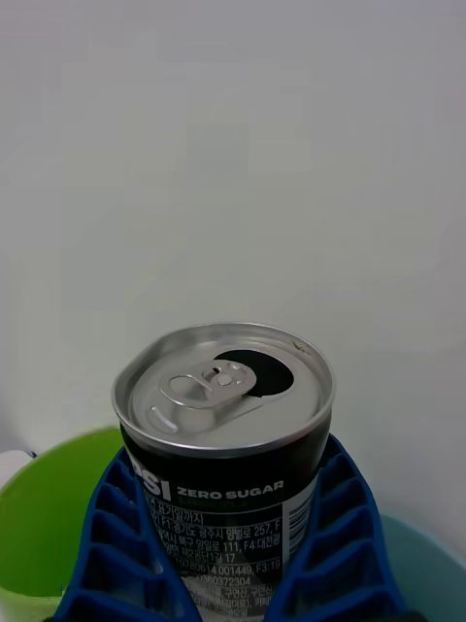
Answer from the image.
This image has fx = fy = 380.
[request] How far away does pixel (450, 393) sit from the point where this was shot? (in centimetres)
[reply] 19.5 cm
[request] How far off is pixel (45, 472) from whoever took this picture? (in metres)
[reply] 0.318 m
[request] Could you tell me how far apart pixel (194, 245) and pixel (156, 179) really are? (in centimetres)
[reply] 5.6 cm
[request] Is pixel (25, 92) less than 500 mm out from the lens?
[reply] Yes
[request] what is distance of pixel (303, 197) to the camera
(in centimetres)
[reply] 21.2 cm
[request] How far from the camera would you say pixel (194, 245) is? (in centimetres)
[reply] 27.4 cm
